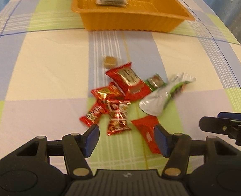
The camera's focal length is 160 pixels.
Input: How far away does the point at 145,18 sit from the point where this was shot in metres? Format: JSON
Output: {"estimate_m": 0.294}
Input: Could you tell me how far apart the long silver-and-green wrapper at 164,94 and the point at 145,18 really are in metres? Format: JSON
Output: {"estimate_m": 0.170}
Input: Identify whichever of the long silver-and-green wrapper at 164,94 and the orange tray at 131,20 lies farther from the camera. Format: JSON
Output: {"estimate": "orange tray"}
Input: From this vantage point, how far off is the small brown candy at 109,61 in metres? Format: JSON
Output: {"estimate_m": 0.272}
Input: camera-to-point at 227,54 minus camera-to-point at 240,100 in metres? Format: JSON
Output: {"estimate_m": 0.082}
